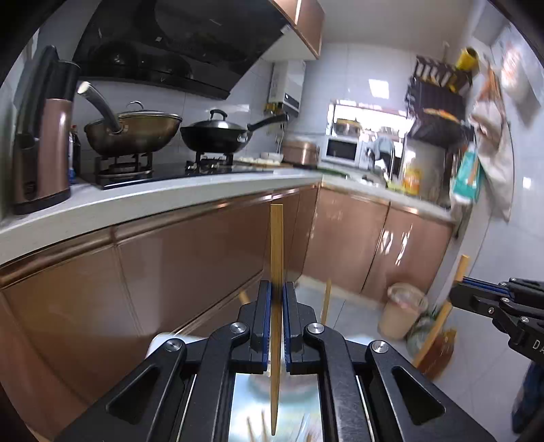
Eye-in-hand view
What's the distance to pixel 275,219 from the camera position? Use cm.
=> 12.1 centimeters
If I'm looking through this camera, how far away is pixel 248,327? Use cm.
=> 8.1 centimeters
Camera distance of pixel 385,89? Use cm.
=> 129.9 centimeters
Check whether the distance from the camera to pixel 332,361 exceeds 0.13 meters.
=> No
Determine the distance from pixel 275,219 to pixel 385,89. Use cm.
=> 191.9 centimeters
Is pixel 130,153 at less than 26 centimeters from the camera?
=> No
